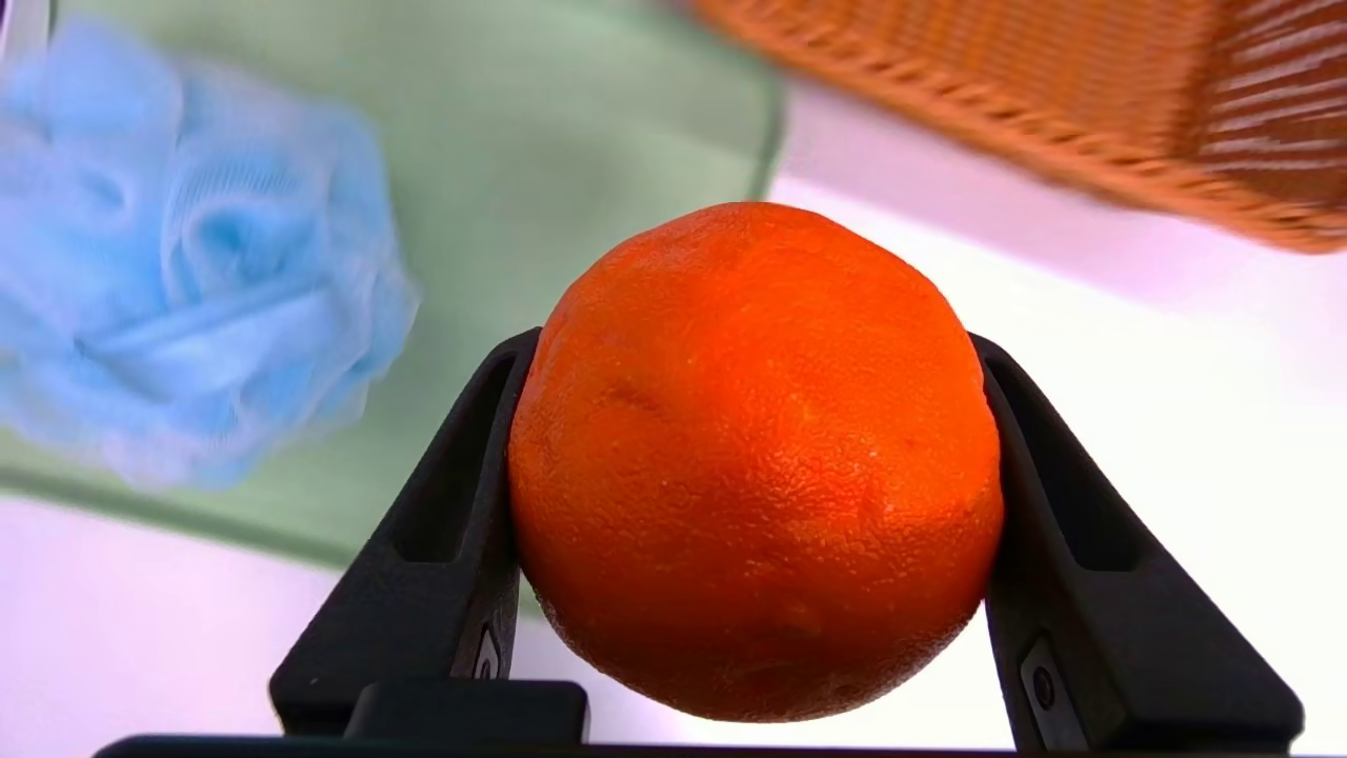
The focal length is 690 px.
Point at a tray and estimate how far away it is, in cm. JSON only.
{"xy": [577, 119], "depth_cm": 30.3}
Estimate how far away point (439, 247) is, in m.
0.30
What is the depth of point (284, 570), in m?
0.29
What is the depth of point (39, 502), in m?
0.28
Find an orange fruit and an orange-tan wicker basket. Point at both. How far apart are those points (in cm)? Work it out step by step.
Orange fruit: at (755, 454), depth ≈ 7.6 cm
Orange-tan wicker basket: at (1166, 101), depth ≈ 33.3 cm
Difference in the image plane ≈ 27.4 cm
Depth difference = 33.3 - 7.6 = 25.7 cm
Straight-line distance = sqrt(difference in the image plane^2 + depth difference^2) = sqrt(27.4^2 + 25.7^2) = 37.6 cm
